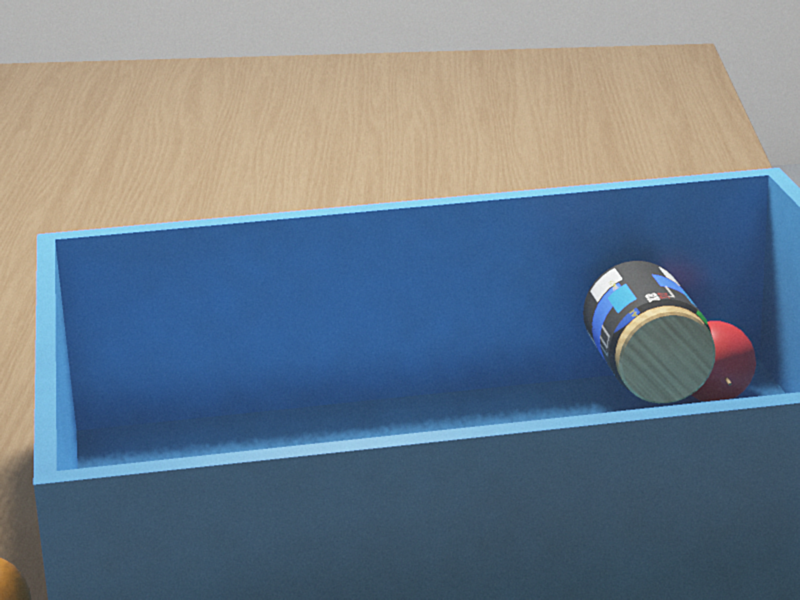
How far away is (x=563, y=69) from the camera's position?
2414mm

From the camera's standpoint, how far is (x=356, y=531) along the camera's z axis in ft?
3.956

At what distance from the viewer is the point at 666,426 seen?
47.71 inches

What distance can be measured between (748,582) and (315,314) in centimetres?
45.4

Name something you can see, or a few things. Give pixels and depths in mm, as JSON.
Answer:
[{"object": "jar", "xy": [649, 332], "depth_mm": 1474}]

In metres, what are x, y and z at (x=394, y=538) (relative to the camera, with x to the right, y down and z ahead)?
(-0.003, 0.148, 1.212)

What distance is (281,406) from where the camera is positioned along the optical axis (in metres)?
1.597

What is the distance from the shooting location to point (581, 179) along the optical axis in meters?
2.065

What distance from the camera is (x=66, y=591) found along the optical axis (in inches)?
46.83

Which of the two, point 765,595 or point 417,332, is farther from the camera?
point 417,332

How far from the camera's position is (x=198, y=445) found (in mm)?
1546

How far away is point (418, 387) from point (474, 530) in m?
0.399

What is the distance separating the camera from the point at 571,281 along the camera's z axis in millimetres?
1594

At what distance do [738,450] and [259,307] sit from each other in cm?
47.2

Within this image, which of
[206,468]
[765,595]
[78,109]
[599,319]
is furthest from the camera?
[78,109]

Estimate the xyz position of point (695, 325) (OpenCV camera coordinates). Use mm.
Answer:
(223, 19, 1477)

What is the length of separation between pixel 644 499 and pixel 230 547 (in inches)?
10.29

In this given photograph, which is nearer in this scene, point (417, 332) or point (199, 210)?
point (417, 332)
